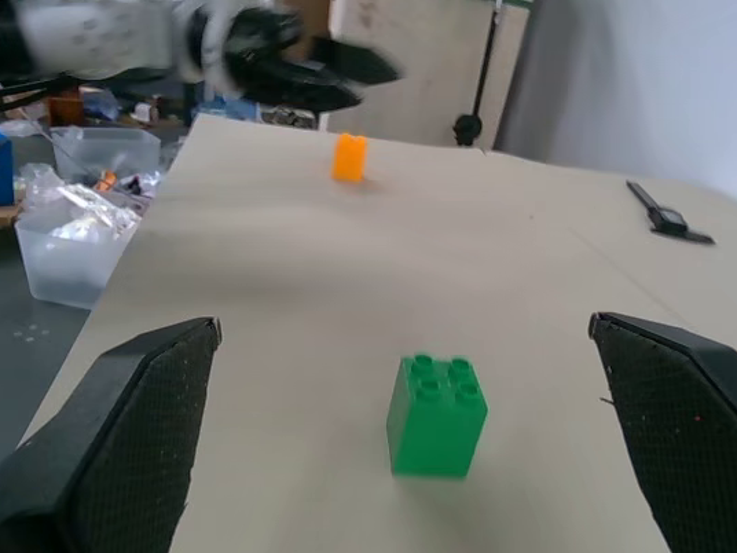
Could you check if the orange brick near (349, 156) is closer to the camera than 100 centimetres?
yep
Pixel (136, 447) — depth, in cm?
approximately 7 centimetres
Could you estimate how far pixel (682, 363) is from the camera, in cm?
approximately 7 centimetres
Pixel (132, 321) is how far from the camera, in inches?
approximately 11 inches
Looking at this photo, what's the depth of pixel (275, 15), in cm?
approximately 34 centimetres
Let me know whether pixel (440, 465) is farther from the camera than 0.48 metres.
nope
